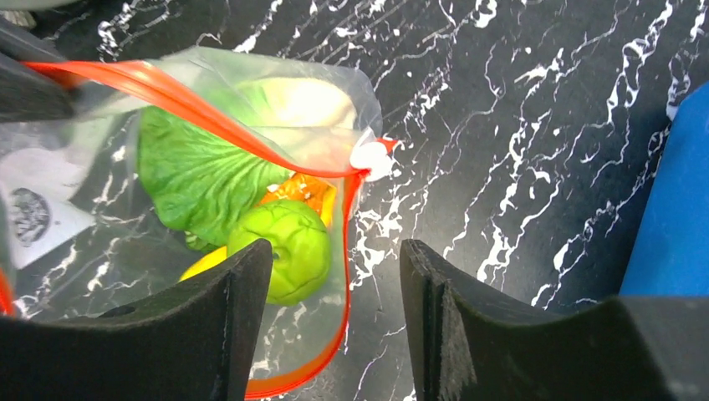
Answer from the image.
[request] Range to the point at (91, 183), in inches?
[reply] Approximately 13.6 in.
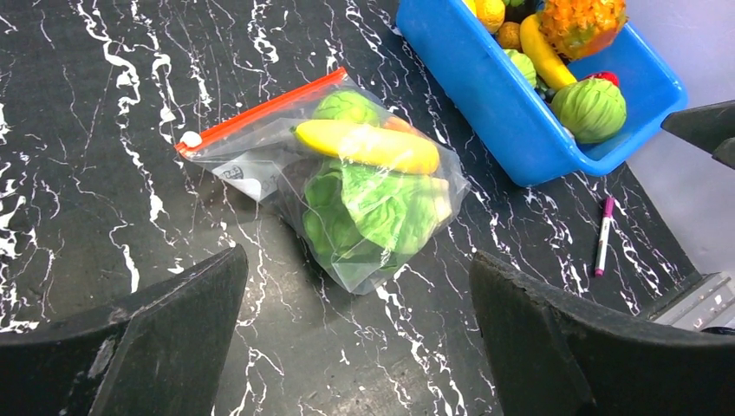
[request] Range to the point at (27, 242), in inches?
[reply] Approximately 13.0 in.
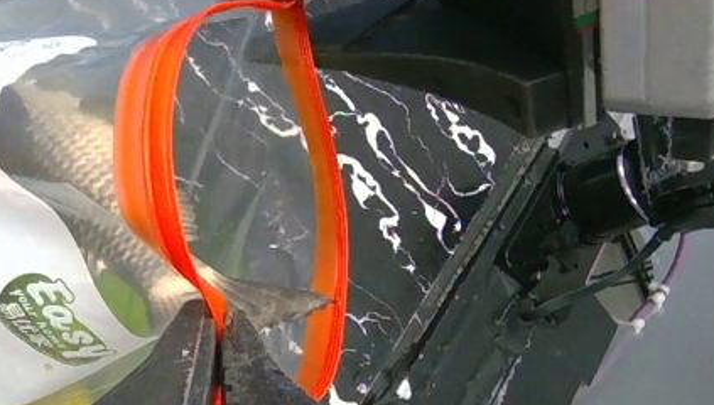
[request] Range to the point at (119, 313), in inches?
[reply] Approximately 5.1 in.
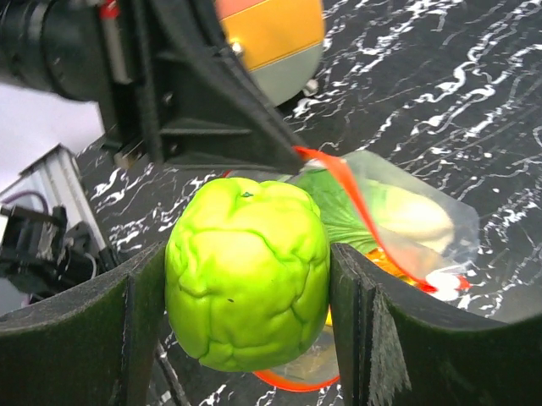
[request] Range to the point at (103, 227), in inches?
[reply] Approximately 22.3 in.
